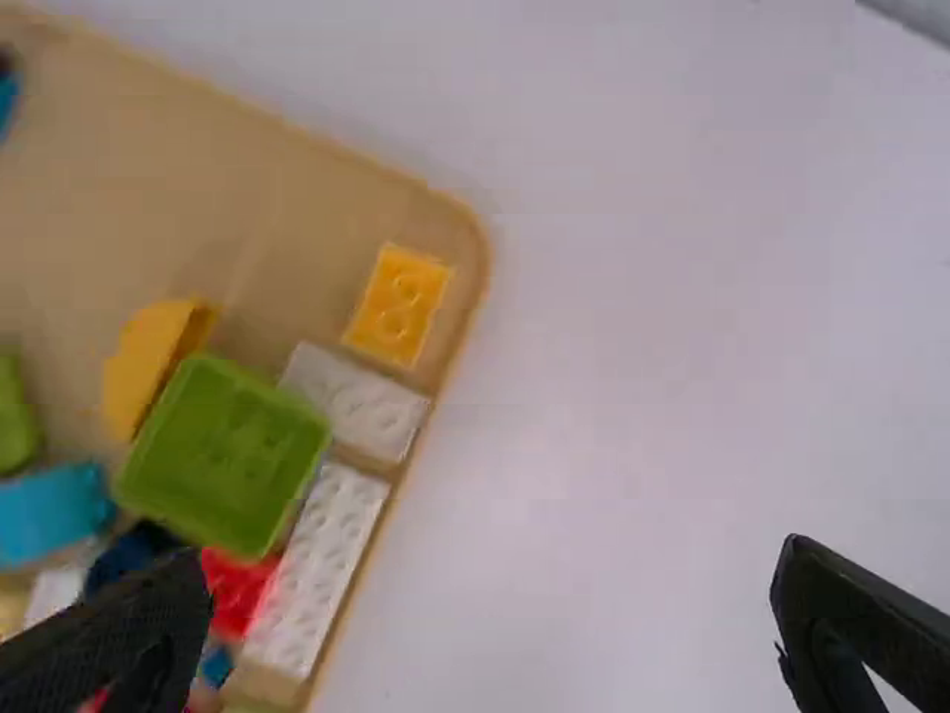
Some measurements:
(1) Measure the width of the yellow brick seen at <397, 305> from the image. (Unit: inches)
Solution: 1.3 in
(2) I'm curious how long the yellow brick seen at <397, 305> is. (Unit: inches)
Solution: 2.0 in
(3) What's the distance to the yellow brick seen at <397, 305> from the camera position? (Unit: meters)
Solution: 0.255 m
